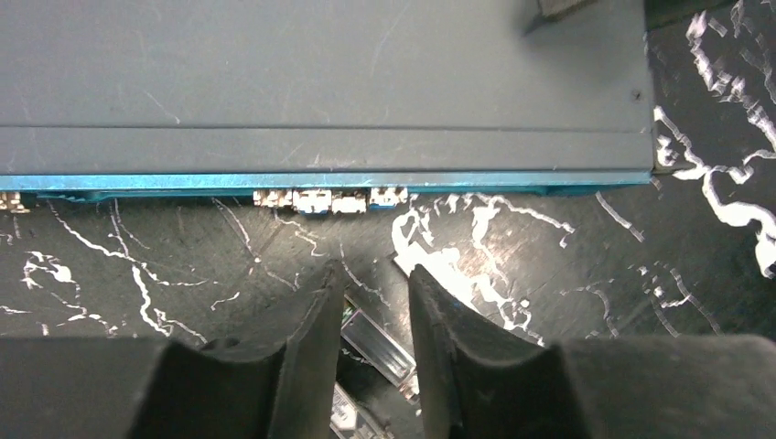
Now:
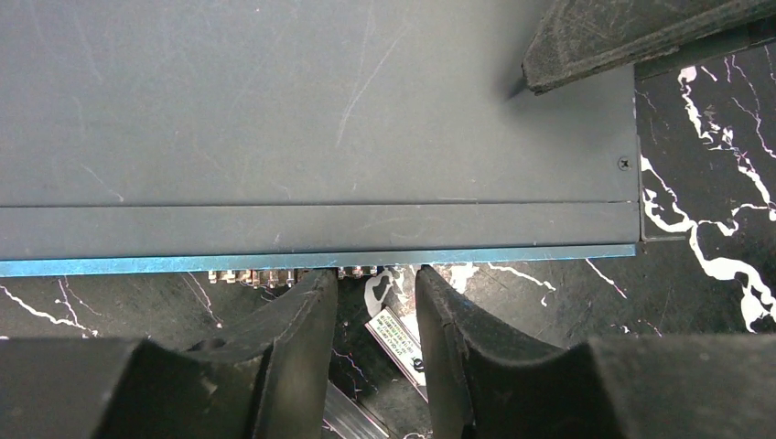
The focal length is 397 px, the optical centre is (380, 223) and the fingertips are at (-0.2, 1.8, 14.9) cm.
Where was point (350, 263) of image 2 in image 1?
[383, 182]
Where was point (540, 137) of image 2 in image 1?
[558, 70]
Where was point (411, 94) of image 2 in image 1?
[437, 29]
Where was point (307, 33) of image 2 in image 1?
out of view
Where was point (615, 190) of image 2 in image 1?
[628, 121]
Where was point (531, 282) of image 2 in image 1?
[549, 224]
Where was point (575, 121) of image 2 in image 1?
[588, 57]
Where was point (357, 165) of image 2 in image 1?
[389, 93]
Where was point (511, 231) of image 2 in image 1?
[532, 156]
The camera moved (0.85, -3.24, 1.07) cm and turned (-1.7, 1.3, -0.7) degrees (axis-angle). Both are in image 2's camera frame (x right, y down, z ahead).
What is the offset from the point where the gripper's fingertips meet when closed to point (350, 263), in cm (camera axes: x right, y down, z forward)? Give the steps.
Same point in image 1: (383, 182)
Lens distortion: small
Without the rotation = (383, 182) rotated by (1.7, -1.3, 0.7) degrees = (375, 170)
Disparity in y = 170 - 263 = -93 px
Pixels from centre = 170 - 223 = -53 px
Depth = (focal length * move down - pixels from centre * move ahead) / disparity = (397 * (-3.24) - (-53) * 1.07) / (-93) = (-1286.28 - (-56.71)) / (-93) = -1229.57 / (-93) = 13.2 cm
Right of the camera = (x - centre x) * depth / focal length = (350 - 380) * 13.2 / 397 = -1.0 cm
Down from the camera = (y - centre y) * depth / focal length = (263 - 223) * 13.2 / 397 = 1.3 cm
From the fingertips = (right, down, depth) - fingertips = (-1.0, 1.3, 13.2) - (-0.2, 1.8, 14.9) = (-0.8, -0.5, -1.7) cm
Between the fingers? maybe
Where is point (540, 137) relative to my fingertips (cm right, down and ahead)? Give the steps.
Same point in image 1: (558, 70)
Lens distortion: small
Without the rotation = (558, 70) rotated by (1.7, -1.3, 0.7) degrees = (551, 60)
Disparity in y = 60 - 137 = -77 px
Pixels from centre = 60 - 223 = -163 px
Depth = (focal length * move down - pixels from centre * move ahead) / disparity = (397 * (-3.24) - (-163) * 1.07) / (-77) = (-1286.28 - (-174.41)) / (-77) = -1111.87 / (-77) = 14.4 cm
Right of the camera = (x - centre x) * depth / focal length = (540 - 380) * 14.4 / 397 = 5.8 cm
Down from the camera = (y - centre y) * depth / focal length = (137 - 223) * 14.4 / 397 = -3.1 cm
From the fingertips = (right, down, depth) - fingertips = (5.8, -3.1, 14.4) - (-0.2, 1.8, 14.9) = (6.0, -4.9, -0.5) cm
Between the fingers? no
